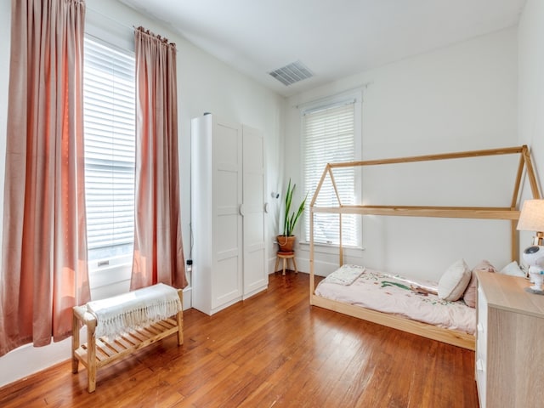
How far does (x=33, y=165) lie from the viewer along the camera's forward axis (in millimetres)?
1712

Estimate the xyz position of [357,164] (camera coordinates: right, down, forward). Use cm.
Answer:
(100, -46, 292)

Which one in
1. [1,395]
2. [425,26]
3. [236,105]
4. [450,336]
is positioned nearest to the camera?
[1,395]

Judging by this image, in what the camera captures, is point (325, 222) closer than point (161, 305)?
No

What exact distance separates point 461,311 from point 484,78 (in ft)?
8.32

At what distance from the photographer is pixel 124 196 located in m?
2.34

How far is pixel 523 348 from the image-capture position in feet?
3.64

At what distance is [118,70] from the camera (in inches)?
90.6

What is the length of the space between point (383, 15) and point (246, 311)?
11.1 feet

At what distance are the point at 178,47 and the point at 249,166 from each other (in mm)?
1529

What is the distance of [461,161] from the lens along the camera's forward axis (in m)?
2.93

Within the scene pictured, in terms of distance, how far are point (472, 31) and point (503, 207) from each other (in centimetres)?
196

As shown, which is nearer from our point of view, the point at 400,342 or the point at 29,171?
the point at 29,171

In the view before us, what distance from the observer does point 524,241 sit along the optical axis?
2.40m

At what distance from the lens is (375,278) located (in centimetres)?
312

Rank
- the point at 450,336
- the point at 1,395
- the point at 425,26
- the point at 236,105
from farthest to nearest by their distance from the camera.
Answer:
the point at 236,105
the point at 425,26
the point at 450,336
the point at 1,395

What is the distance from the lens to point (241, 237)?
10.1ft

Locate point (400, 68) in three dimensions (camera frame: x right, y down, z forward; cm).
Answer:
(171, -180, 330)

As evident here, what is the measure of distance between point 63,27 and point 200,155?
1.42 meters

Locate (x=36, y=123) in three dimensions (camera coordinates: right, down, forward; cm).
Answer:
(-162, -55, 172)

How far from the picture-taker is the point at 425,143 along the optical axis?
10.4 ft

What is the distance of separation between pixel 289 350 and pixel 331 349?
1.15ft

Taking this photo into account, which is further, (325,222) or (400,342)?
(325,222)
